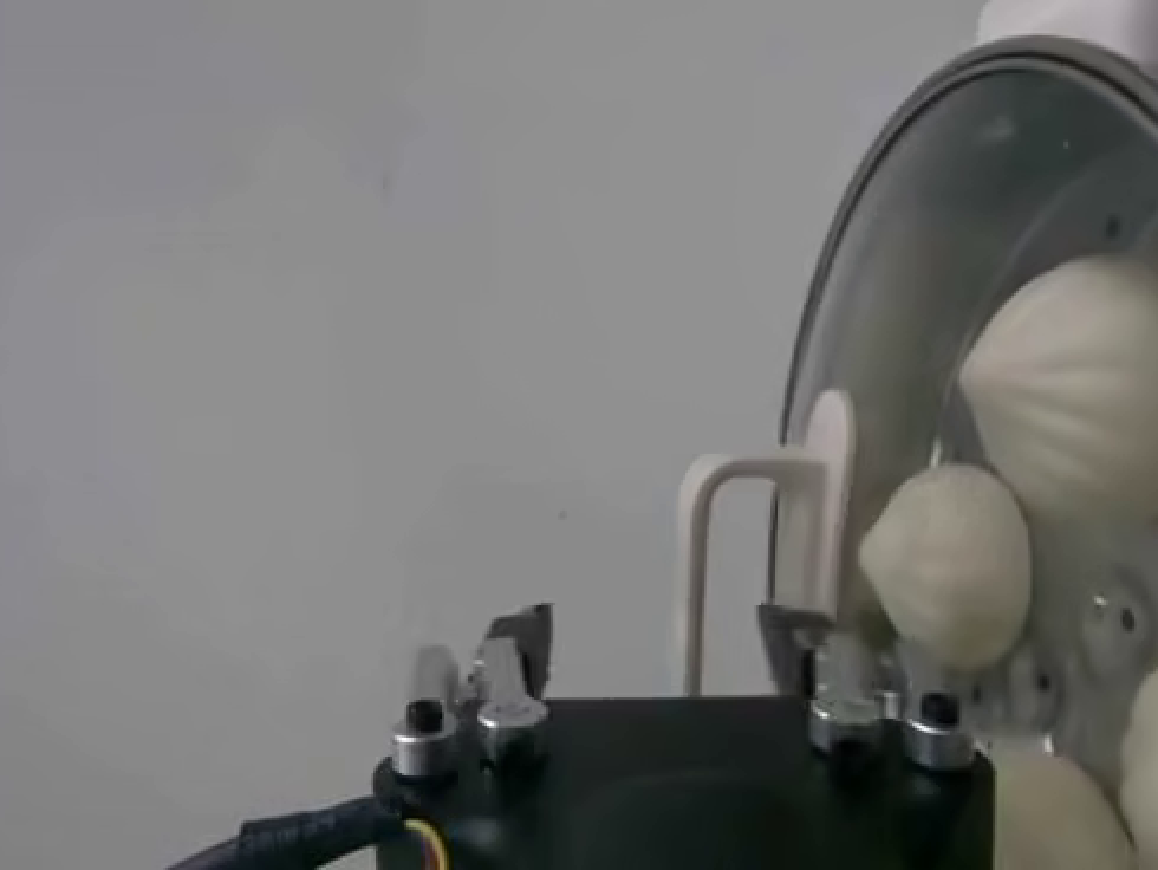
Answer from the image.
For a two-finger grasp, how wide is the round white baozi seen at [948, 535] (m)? approx. 0.059 meters
